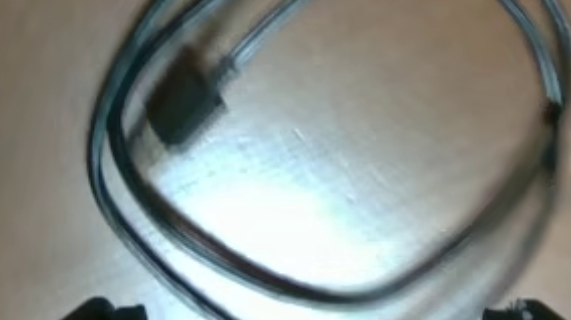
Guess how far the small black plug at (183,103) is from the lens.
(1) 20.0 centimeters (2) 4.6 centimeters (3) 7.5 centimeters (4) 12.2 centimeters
1
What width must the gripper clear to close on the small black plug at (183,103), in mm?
24 millimeters
